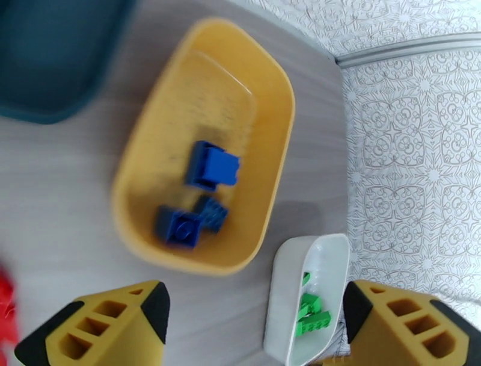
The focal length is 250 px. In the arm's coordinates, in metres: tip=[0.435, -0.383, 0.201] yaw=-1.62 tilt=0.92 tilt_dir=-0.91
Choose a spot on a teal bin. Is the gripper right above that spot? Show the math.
Teal bin: at (54, 54)
Where the gripper would land: (138, 251)
Offset right in the image ≈ -0.091 m
Offset up in the image ≈ 0.175 m
Image right, in the arm's axes = (cos(yaw), sin(yaw)) = (cos(-1.62), sin(-1.62)) = (-0.049, -0.999)
Image up, in the arm's axes = (-sin(yaw), cos(yaw)) = (0.999, -0.049)
Move = offset right × image right + offset up × image up = -0.091 × (-0.049, -0.999) + 0.175 × (0.999, -0.049) = (0.179, 0.082) m
New position = tip + move = (0.435, -0.383) + (0.179, 0.082) = (0.614, -0.301) m
Length of the move = √(0.179² + 0.082²) = 0.197 m
Lined up (within 0.02 m)? 0.197 ≥ 0.02, so no
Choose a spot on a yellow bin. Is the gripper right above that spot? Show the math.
Yellow bin: at (264, 109)
Where the gripper would land: (138, 251)
Offset right in the image ≈ 0.175 m
Offset up in the image ≈ 0.158 m
Image right, in the arm's axes = (cos(yaw), sin(yaw)) = (cos(-1.62), sin(-1.62)) = (-0.049, -0.999)
Image up, in the arm's axes = (-sin(yaw), cos(yaw)) = (0.999, -0.049)
Move = offset right × image right + offset up × image up = 0.175 × (-0.049, -0.999) + 0.158 × (0.999, -0.049) = (0.149, -0.183) m
New position = tip + move = (0.435, -0.383) + (0.149, -0.183) = (0.584, -0.566) m
Length of the move = √(0.149² + (-0.183)²) = 0.236 m
Lined up (within 0.02 m)? 0.236 ≥ 0.02, so no
